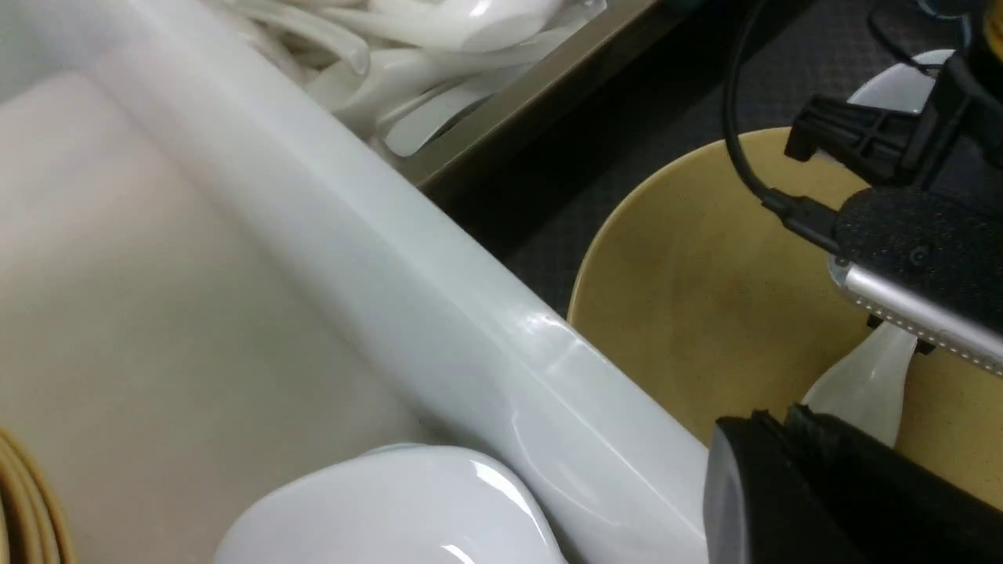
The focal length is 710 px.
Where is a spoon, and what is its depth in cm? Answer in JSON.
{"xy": [475, 26], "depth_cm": 34.2}
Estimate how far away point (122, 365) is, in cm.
36.0
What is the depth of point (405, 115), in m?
0.356
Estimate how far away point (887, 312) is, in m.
0.202
